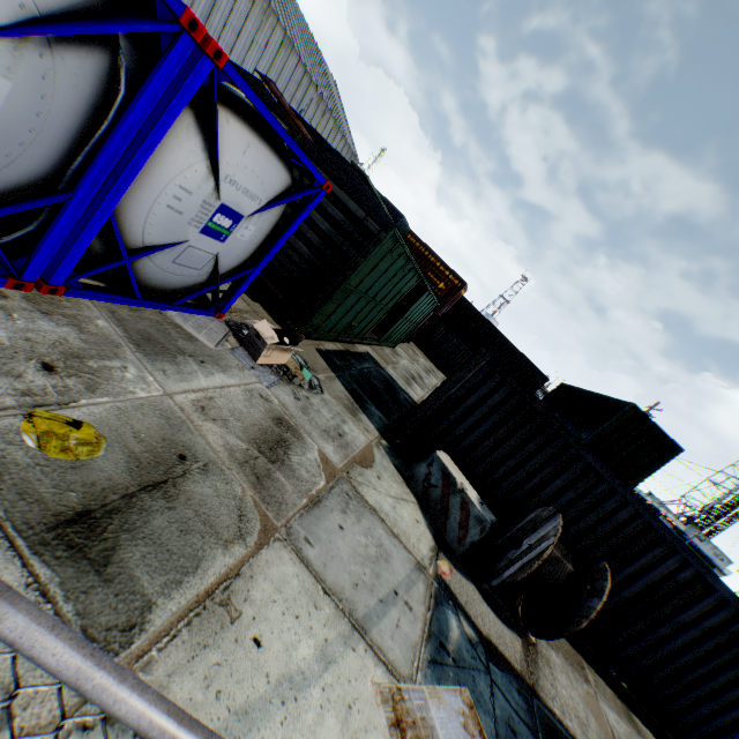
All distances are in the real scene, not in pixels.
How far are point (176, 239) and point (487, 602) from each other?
728 cm

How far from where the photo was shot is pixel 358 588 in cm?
413

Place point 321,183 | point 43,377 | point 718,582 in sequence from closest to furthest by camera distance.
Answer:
point 43,377 < point 321,183 < point 718,582

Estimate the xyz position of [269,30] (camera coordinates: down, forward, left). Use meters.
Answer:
(-29.26, 31.91, 8.62)

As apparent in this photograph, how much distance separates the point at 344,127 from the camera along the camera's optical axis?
51.8m

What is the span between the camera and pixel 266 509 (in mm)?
3975

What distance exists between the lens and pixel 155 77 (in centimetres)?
315

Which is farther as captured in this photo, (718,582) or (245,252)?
(718,582)

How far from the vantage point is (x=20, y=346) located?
323cm

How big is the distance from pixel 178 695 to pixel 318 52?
62.8 metres

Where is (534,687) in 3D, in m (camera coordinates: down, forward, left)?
(4.57, 5.31, -2.36)

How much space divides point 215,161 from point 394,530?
550 centimetres

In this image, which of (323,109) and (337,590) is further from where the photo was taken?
(323,109)

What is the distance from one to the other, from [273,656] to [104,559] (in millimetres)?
1447

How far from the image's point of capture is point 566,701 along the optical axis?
570 centimetres

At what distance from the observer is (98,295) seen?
4438 mm

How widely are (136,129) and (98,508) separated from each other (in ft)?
10.7

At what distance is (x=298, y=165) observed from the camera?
19.6 feet

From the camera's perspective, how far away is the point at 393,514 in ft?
19.9

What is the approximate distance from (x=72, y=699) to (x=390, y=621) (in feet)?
9.97

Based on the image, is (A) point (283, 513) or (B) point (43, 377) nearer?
(B) point (43, 377)

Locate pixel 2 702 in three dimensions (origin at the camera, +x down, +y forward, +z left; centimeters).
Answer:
(63, 70, 70)

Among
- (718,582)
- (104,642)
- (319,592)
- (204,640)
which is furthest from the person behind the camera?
(718,582)
